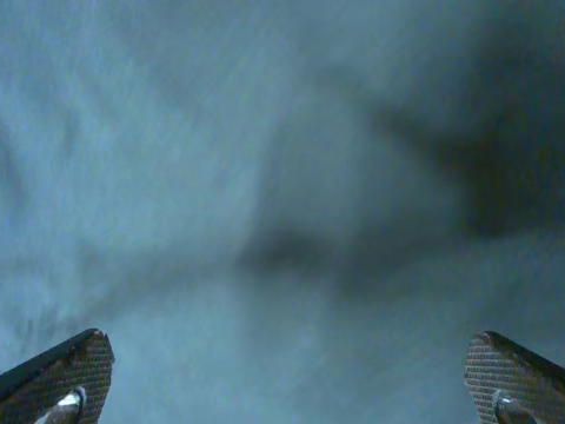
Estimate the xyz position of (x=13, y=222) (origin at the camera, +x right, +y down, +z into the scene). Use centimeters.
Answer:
(-16.4, 0.6, 23.4)

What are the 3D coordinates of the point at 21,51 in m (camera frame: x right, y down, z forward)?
(-0.126, -0.077, 0.184)

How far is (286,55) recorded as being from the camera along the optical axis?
141 mm

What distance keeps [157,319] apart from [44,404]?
0.500 feet

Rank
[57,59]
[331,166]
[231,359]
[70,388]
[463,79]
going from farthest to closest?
[231,359], [57,59], [331,166], [463,79], [70,388]

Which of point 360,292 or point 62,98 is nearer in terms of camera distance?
point 360,292

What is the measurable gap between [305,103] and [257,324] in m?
0.112

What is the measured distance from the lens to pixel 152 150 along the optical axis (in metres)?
0.178

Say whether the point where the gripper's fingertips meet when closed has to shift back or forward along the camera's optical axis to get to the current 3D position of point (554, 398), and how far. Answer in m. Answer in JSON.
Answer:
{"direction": "back", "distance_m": 0.030}

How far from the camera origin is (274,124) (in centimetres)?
15.2

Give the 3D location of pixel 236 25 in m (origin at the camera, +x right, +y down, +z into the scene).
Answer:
(-0.017, -0.070, 0.143)

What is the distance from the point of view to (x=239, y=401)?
8.63 inches

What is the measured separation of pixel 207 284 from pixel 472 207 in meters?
0.128

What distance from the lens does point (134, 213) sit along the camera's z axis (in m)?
0.196

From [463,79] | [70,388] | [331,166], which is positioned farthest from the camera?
[331,166]

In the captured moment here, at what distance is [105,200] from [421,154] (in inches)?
6.17

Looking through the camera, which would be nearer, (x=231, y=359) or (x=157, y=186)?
(x=157, y=186)

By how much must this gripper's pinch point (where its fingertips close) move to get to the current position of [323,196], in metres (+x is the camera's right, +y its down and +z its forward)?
(0.015, -0.041, 0.061)

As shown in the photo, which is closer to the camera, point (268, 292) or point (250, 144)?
point (250, 144)

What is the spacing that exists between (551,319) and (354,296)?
0.074m

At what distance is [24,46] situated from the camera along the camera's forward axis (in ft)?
0.597

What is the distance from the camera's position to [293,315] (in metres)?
0.183

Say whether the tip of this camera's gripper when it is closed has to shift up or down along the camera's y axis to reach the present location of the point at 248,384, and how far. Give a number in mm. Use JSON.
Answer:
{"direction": "down", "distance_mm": 61}

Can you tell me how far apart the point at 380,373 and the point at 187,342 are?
107 millimetres

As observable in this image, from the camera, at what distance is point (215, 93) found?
156 millimetres

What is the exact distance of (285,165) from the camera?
0.157 m

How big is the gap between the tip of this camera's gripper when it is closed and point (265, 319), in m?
0.098
